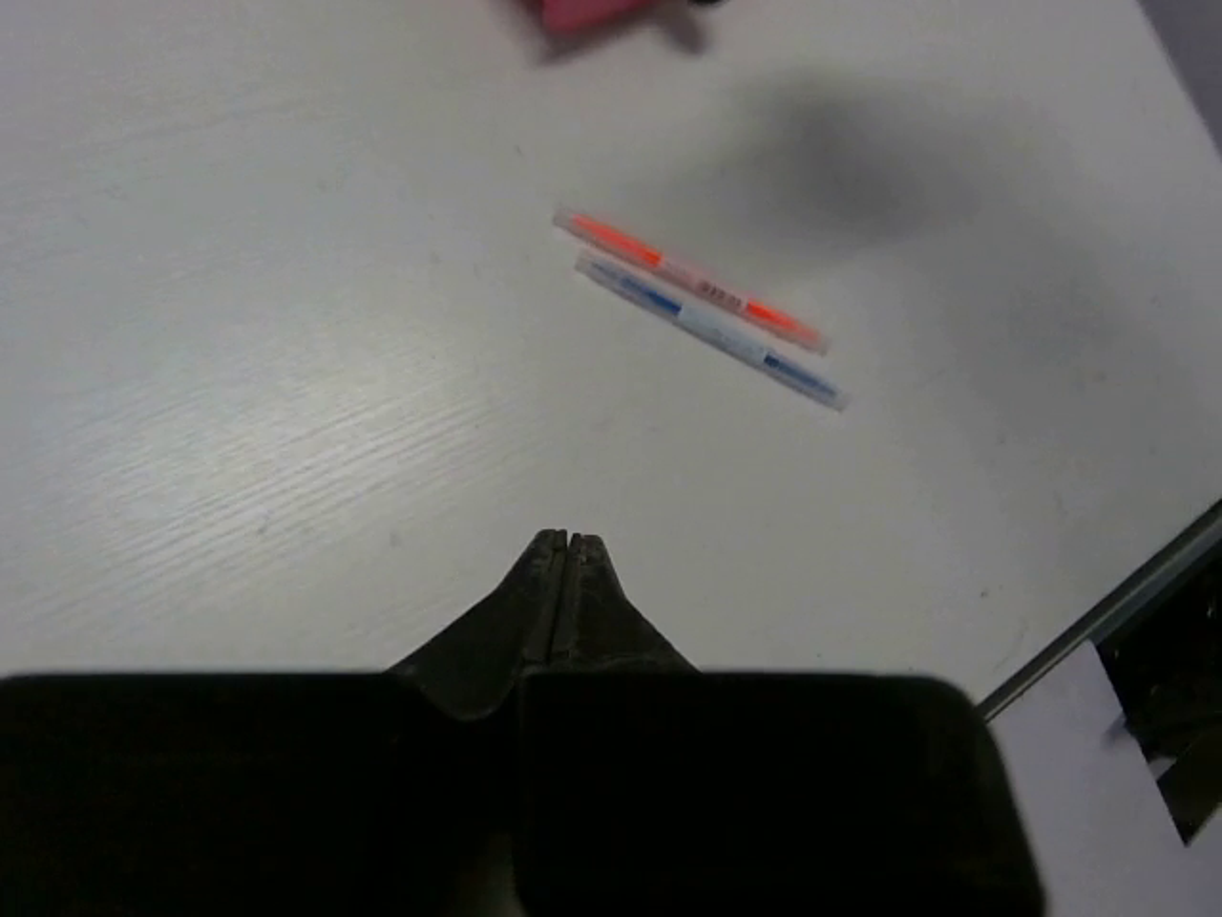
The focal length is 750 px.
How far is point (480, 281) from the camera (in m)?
0.329
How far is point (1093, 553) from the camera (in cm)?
42.3
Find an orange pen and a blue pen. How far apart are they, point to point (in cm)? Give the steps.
Orange pen: pixel (592, 230), depth ≈ 34.7 cm
Blue pen: pixel (604, 272), depth ≈ 34.7 cm
Gap across the image ≈ 2.0 cm
Depth gap = 34.7 - 34.7 = 0.0 cm
Distance = sqrt(gap across the image^2 + depth gap^2) = sqrt(2.0^2 + 0.0^2) = 2.0 cm
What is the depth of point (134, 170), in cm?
28.9
